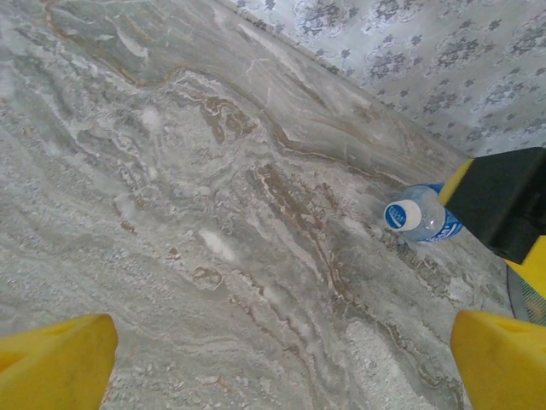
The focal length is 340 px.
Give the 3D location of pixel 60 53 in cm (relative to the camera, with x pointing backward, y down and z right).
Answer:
(-23.7, -10.9, -15.5)

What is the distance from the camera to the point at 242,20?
0.368 metres

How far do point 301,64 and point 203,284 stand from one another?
0.287m

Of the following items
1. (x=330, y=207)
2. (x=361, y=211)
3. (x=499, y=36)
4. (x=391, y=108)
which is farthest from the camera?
(x=391, y=108)

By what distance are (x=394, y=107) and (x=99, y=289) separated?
0.470 m

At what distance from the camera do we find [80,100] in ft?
0.763

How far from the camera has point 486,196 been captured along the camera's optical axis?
0.620ft

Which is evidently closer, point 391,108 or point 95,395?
point 95,395

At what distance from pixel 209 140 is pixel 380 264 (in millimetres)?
208

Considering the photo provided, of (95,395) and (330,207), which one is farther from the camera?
(330,207)

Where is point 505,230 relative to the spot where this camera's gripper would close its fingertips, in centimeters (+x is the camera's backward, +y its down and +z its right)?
(-8.5, -2.2, 12.2)

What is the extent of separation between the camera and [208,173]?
0.269 meters

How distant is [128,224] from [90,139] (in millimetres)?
64

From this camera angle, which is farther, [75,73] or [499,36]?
[499,36]

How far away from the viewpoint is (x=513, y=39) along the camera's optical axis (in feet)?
1.332

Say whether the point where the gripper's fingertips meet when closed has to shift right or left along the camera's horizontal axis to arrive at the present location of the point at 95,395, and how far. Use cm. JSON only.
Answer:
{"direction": "left", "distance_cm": 4.8}

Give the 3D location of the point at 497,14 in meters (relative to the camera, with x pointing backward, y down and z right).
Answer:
(-0.380, -0.218, 0.253)

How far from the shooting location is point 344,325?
11.39 inches

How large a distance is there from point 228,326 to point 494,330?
0.186 m

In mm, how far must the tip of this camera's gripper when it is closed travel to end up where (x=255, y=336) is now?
160

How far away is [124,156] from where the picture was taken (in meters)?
0.236

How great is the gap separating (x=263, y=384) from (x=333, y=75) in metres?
0.373

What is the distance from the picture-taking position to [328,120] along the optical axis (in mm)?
385

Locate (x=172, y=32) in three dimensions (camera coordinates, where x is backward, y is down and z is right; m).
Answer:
(-0.302, -0.157, -0.095)

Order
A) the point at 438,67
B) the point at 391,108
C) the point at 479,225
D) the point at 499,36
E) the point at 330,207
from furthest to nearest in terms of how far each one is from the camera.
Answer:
the point at 391,108 > the point at 438,67 > the point at 499,36 > the point at 330,207 > the point at 479,225

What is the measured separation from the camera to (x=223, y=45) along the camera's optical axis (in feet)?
1.093

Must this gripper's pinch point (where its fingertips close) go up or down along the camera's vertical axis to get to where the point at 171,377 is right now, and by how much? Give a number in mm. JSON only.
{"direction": "down", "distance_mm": 69}
